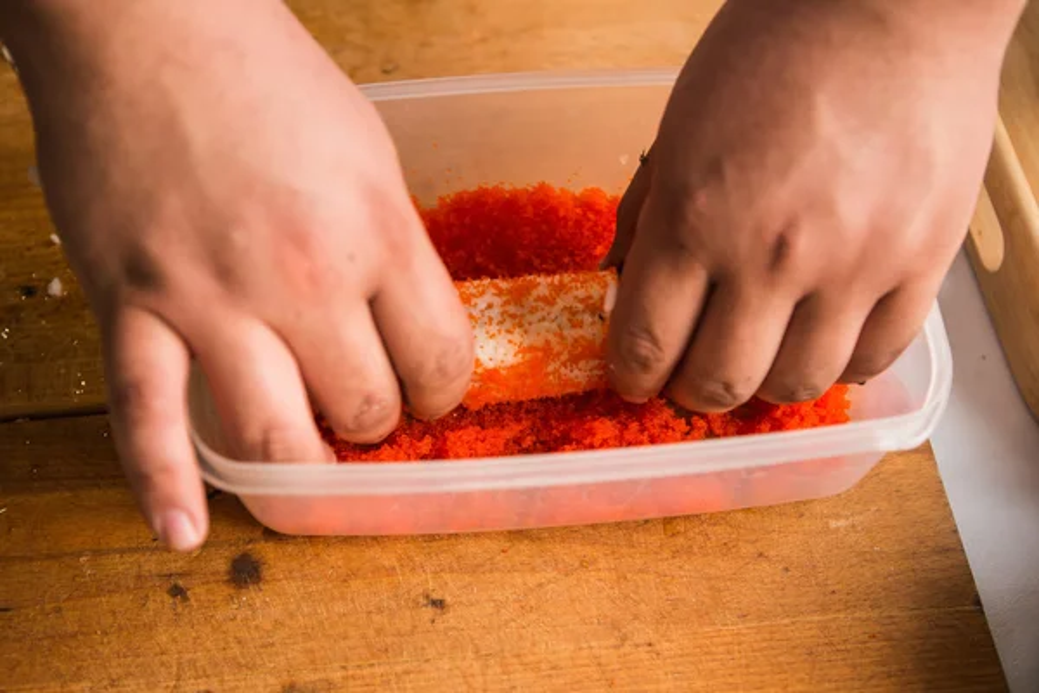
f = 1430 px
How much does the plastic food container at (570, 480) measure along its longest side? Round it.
About 23cm
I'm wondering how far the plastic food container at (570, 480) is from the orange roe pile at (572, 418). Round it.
About 4cm
